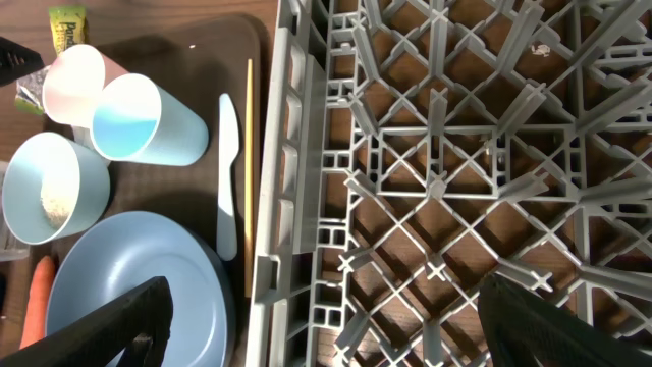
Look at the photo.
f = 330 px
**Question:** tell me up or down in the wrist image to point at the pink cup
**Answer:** up

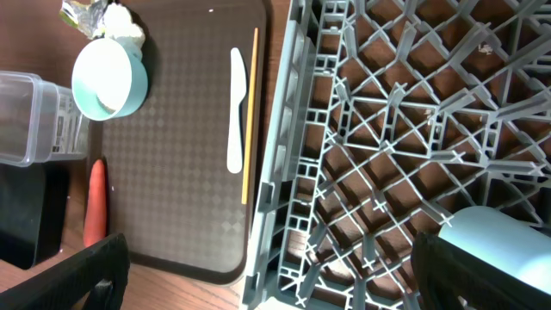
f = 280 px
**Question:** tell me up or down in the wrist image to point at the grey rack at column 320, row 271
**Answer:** down

